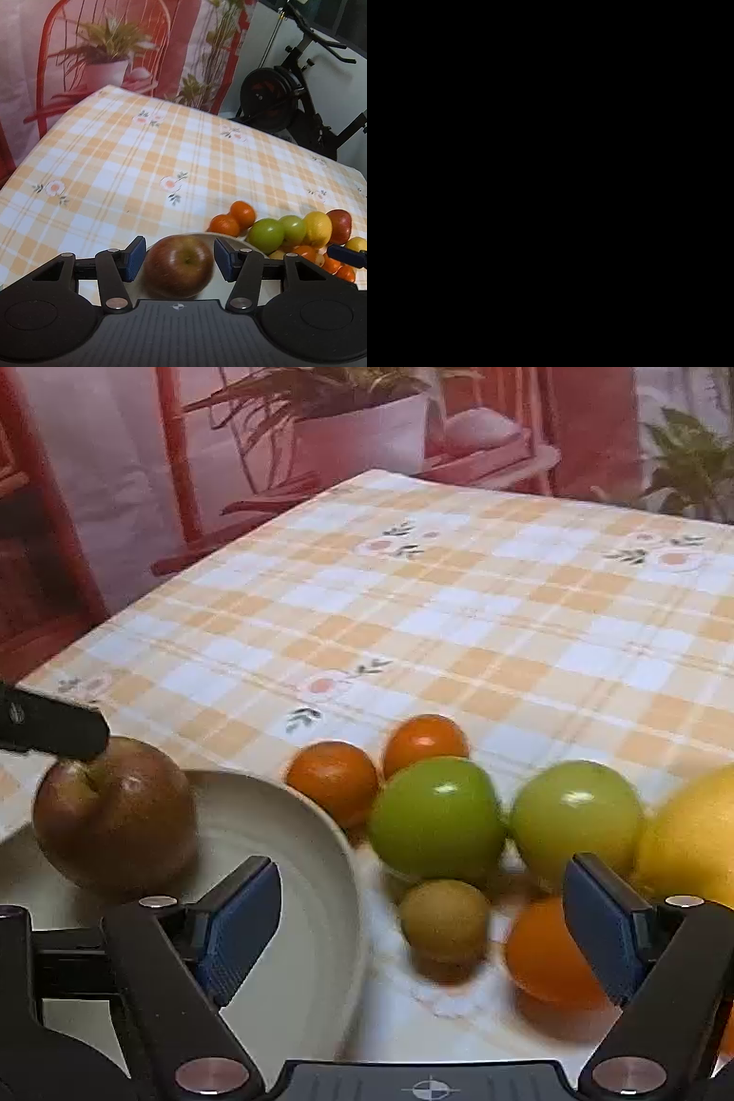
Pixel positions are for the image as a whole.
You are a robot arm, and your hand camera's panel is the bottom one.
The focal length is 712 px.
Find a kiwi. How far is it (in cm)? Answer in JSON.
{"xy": [446, 920], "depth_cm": 21.3}
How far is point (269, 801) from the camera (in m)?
0.271
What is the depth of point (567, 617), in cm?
38.7
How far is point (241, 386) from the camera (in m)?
0.637
